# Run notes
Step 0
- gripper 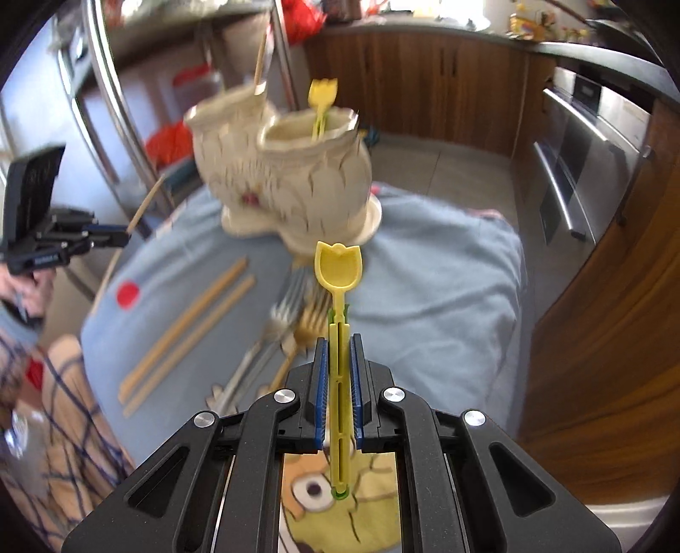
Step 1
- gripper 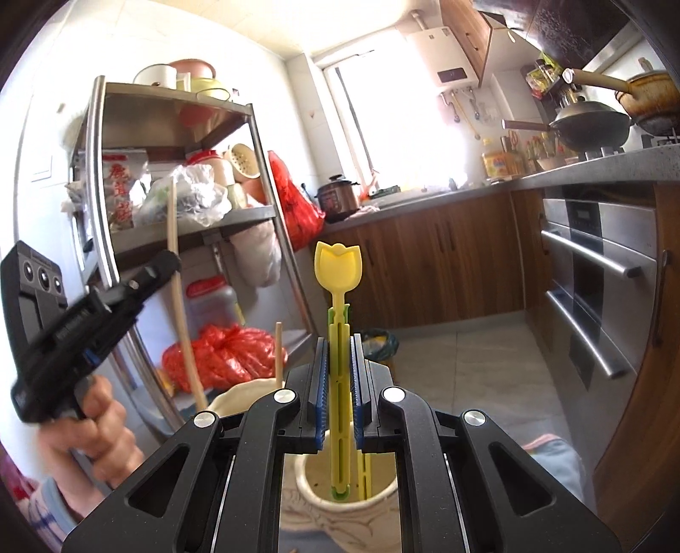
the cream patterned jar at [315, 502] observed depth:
12 centimeters
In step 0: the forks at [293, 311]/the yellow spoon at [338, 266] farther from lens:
the forks
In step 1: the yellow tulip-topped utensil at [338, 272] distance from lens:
13 centimeters
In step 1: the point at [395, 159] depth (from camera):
182 centimeters
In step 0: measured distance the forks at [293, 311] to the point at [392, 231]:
13 centimeters
